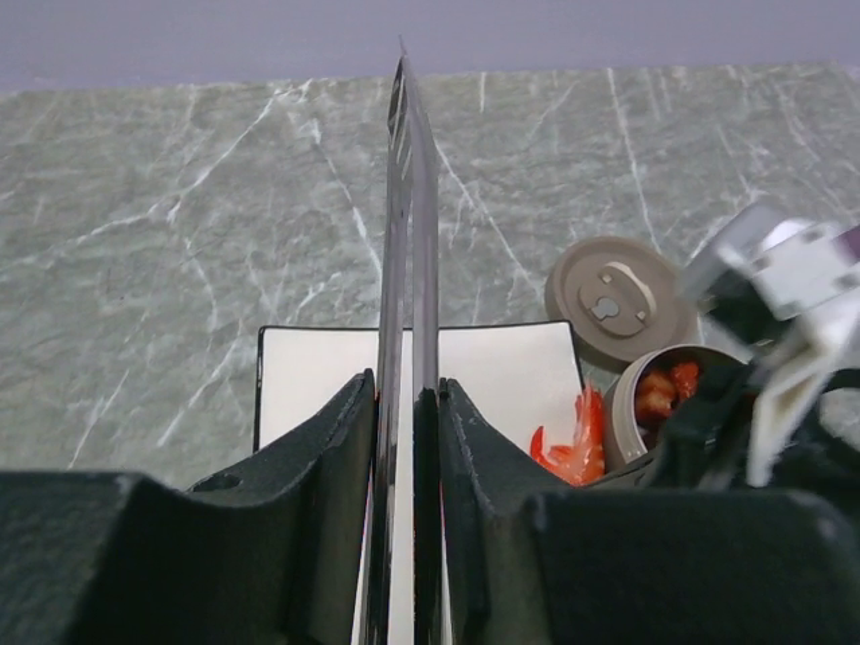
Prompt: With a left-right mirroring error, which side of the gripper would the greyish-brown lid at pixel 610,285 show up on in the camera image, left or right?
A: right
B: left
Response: B: left

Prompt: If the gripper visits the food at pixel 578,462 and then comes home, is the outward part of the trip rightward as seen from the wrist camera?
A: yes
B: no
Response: A: yes

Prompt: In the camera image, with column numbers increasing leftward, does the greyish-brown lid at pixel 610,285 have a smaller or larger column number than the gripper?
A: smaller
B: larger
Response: A: smaller

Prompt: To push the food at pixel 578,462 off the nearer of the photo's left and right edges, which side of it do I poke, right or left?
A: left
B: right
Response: A: left

